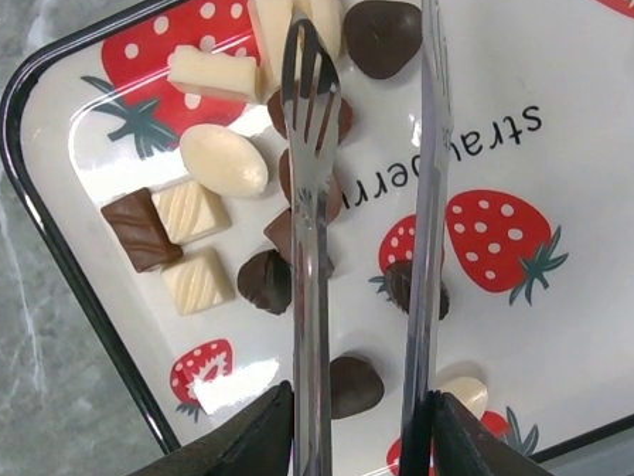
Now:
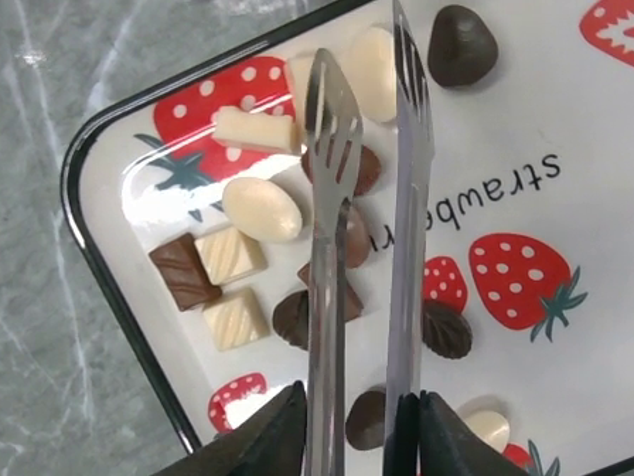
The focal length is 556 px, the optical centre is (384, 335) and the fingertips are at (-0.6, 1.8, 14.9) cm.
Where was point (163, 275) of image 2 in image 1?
[117, 233]
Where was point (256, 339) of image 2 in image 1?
[221, 302]
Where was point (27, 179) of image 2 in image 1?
out of view
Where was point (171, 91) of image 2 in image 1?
[121, 27]
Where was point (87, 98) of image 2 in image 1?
[25, 34]
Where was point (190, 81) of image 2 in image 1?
[142, 16]
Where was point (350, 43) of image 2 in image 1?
out of view
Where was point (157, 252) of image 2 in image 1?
[110, 208]
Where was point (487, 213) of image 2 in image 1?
[465, 168]
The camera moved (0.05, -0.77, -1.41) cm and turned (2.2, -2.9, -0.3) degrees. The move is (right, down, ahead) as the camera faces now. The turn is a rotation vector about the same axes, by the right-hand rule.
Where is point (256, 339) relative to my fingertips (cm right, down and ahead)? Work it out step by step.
In image 1: (221, 302)
Lens distortion: small
With the camera's turn undone = (221, 302) rotated by (-2.2, 2.9, 0.3) degrees = (251, 323)
Parallax in y = 323 - 339 = -16 px
Pixels from centre = 323 - 335 = -12 px
Depth = (focal length * move down - pixels from centre * move ahead) / parallax = (556 * (-0.77) - (-12) * (-1.41)) / (-16) = (-428.12 - 16.92) / (-16) = -445.04 / (-16) = 27.8 cm
Right of the camera = (x - centre x) * depth / focal length = (256 - 384) * 27.8 / 556 = -6.4 cm
Down from the camera = (y - centre y) * depth / focal length = (339 - 335) * 27.8 / 556 = 0.2 cm
Offset = (right, down, depth) - fingertips = (-6.4, 0.2, 27.8) - (-0.6, 1.8, 14.9) = (-5.8, -1.6, 12.9) cm
Would the fingertips close on that exact spot? no
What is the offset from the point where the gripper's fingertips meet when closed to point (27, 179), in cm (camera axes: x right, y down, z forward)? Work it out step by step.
In image 1: out of view, so can't triangulate
Depth ≈ 27.8 cm
Right of the camera ≈ -18.1 cm
Down from the camera ≈ -7.9 cm
Offset = (right, down, depth) - fingertips = (-18.1, -7.9, 27.8) - (-0.6, 1.8, 14.9) = (-17.5, -9.7, 12.9) cm
Would the fingertips close on that exact spot? no
